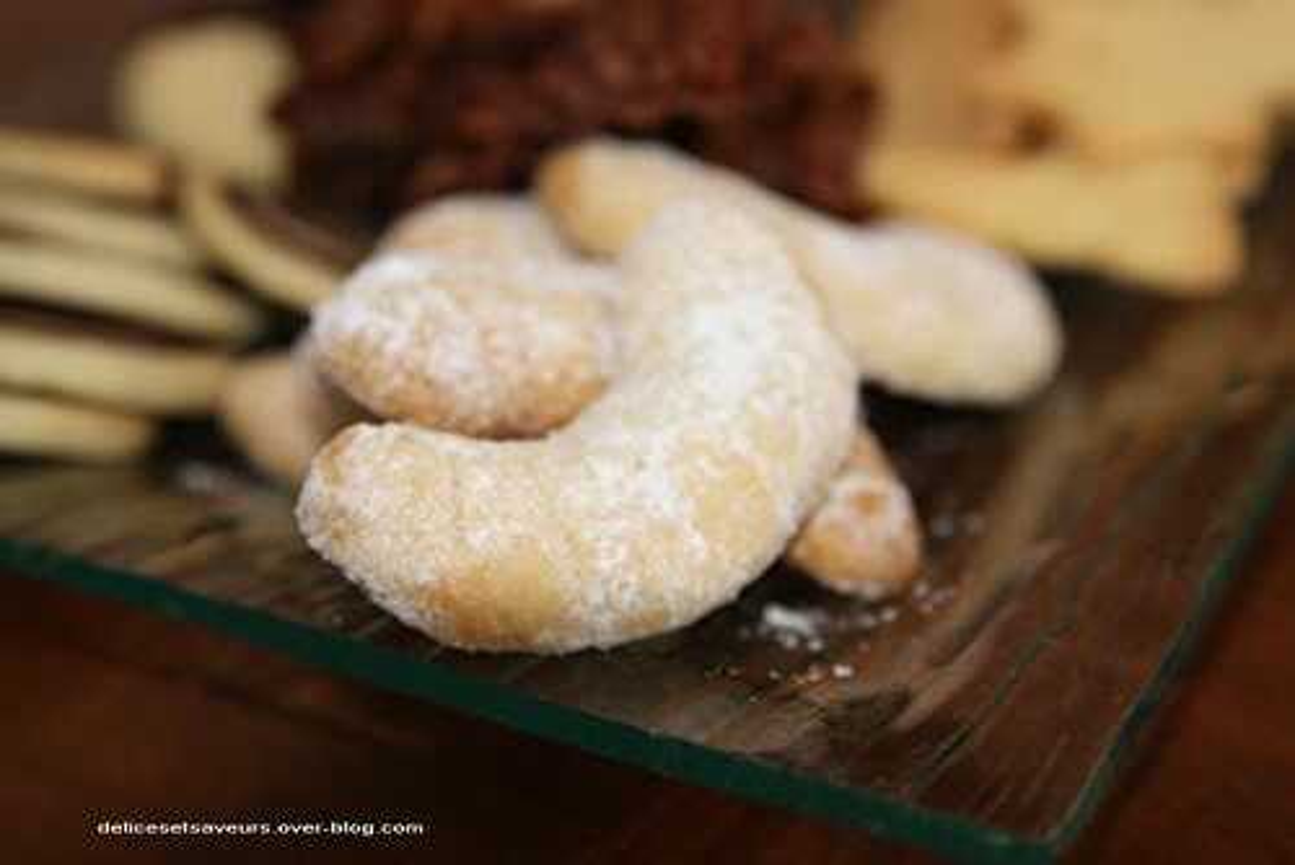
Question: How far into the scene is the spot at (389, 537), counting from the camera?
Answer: Around 24.2 centimetres.

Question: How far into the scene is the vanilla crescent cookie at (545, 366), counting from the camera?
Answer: Around 27.0 centimetres.

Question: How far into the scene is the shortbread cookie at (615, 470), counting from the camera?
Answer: Around 24.9 centimetres.

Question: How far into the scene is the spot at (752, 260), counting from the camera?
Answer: Around 27.7 centimetres.

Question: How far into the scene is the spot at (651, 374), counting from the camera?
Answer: Around 26.3 centimetres.

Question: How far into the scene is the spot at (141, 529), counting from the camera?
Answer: Around 28.3 centimetres.

